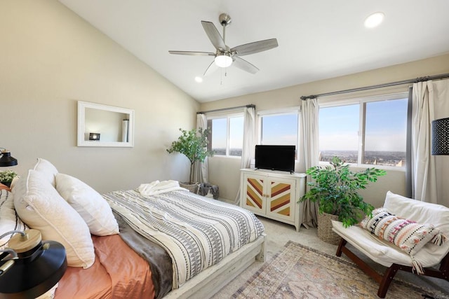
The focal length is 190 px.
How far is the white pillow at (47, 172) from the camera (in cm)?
155.9
